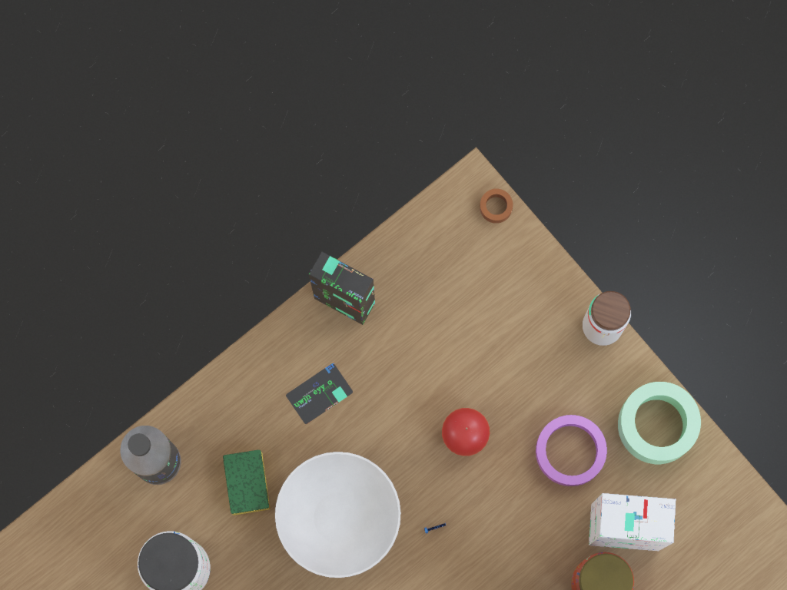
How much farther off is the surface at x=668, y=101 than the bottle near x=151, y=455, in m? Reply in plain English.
The extra depth of the surface at x=668, y=101 over the bottle near x=151, y=455 is 1.26 m.
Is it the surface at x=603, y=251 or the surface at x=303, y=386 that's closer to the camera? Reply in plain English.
In the comparison between the surface at x=603, y=251 and the surface at x=303, y=386, the closer to the camera is the surface at x=303, y=386.
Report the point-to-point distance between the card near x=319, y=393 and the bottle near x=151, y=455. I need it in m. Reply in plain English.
Measured point to point, the card near x=319, y=393 and the bottle near x=151, y=455 are 0.31 m apart.
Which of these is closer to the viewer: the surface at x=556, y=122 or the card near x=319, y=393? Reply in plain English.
Looking at the surface at x=556, y=122 and the card near x=319, y=393, what sits nearer the lens is the card near x=319, y=393.
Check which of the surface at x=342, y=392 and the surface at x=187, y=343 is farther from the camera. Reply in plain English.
For the surface at x=342, y=392 versus the surface at x=187, y=343, the deeper object is the surface at x=187, y=343.
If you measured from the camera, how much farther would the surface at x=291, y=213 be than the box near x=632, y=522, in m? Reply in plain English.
The depth of the surface at x=291, y=213 exceeds that of the box near x=632, y=522 by 1.23 m.
